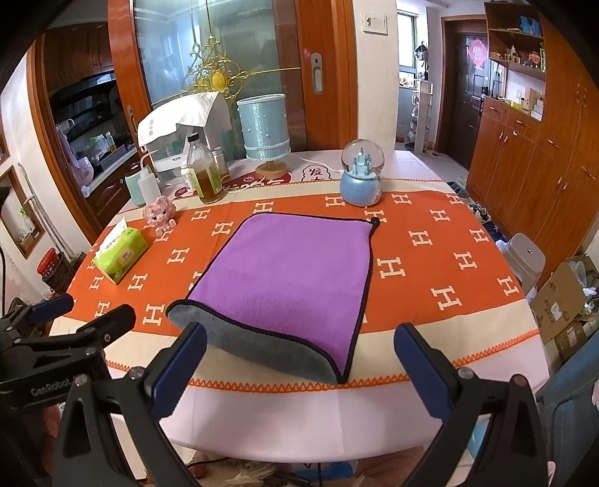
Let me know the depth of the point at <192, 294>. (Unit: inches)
About 14.8 inches.

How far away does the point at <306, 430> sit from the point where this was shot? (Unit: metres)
About 0.223 metres.

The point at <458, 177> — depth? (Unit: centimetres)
About 209.4 centimetres.

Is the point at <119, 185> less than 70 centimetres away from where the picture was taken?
No.

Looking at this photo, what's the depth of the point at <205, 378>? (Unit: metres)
About 0.275 metres.

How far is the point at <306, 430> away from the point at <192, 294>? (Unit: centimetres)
About 29.1 centimetres.

